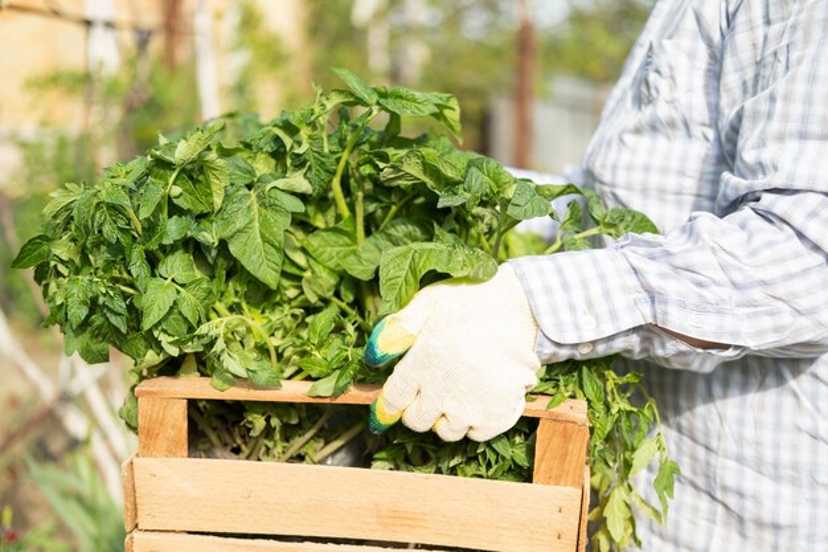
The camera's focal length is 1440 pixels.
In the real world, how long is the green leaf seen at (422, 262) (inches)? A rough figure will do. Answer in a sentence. The object referred to as the green leaf seen at (422, 262) is roughly 3 in long.
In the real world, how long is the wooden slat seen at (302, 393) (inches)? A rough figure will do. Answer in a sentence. The object referred to as the wooden slat seen at (302, 393) is roughly 14 in long.
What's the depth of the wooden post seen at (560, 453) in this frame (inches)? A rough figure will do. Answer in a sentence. Relative to the camera, the wooden post seen at (560, 453) sits at a depth of 45 in.
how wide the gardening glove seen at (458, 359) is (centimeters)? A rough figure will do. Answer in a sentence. For the gardening glove seen at (458, 359), the width is 12 cm.
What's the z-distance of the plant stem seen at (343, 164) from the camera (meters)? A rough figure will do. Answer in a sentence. Relative to the camera, the plant stem seen at (343, 164) sits at a depth of 1.19 m.
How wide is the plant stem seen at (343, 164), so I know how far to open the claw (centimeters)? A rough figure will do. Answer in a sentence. For the plant stem seen at (343, 164), the width is 1 cm.
